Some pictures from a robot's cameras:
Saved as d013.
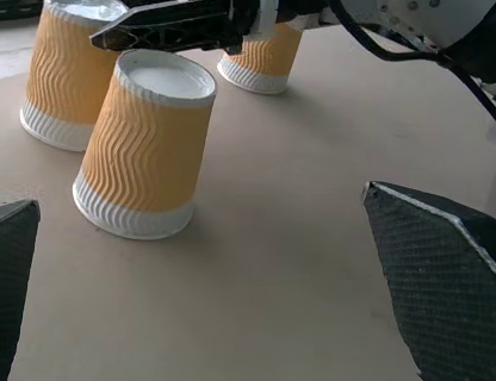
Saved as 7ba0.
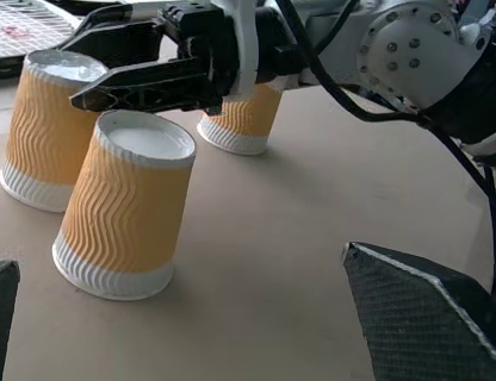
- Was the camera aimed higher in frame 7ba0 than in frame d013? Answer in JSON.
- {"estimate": "yes"}
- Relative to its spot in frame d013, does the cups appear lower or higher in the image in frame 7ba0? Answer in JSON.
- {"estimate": "lower"}
